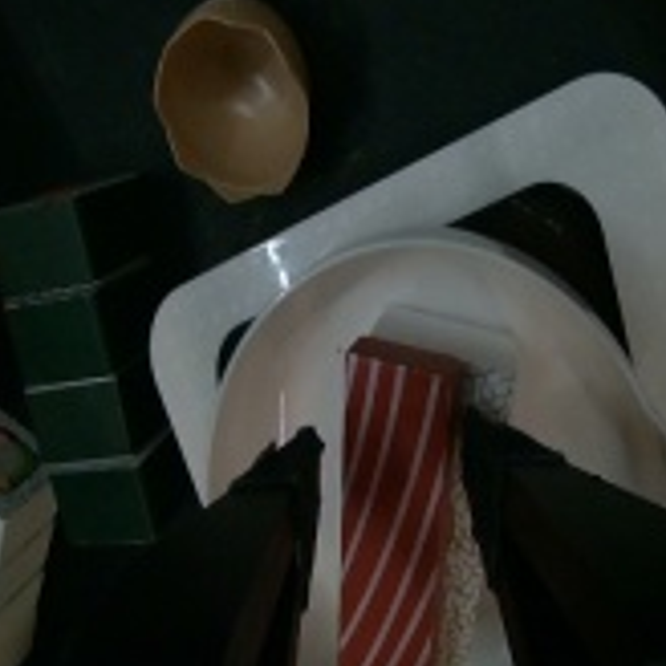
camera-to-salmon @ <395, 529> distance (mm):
146
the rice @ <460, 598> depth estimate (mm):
159
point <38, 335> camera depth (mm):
200
